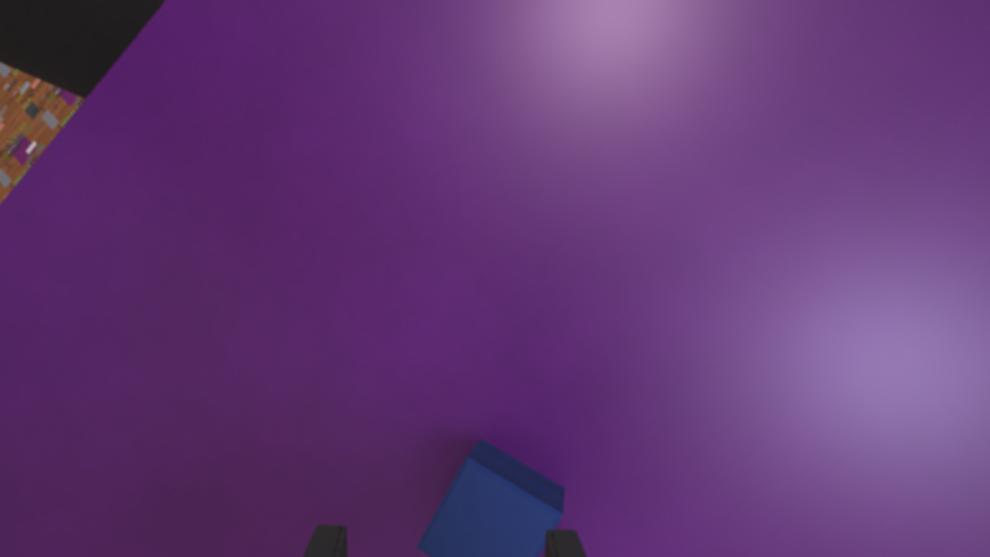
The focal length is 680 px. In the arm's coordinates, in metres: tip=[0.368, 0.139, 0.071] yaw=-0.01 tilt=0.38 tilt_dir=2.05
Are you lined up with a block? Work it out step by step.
Block: at (493, 521)
Spot straight below the gripper: (488, 473)
Offset right in the image ≈ 0.002 m
Offset up in the image ≈ -0.012 m
Image right, in the arm's axes = (cos(yaw), sin(yaw)) = (cos(-0.01), sin(-0.01)) = (1.000, -0.010)
Image up, in the arm's axes = (-sin(yaw), cos(yaw)) = (0.010, 1.000)
Move = offset right · image right + offset up · image up = 0.002 · (1.000, -0.010) + (-0.012) · (0.010, 1.000) = (0.002, -0.012) m
Goal = tip + move = (0.368, 0.139) + (0.002, -0.012) = (0.370, 0.127) m
Length of the move = √(0.002² + (-0.012)²) = 0.012 m
Lined up (within 0.02 m)? 0.012 < 0.02, so yes
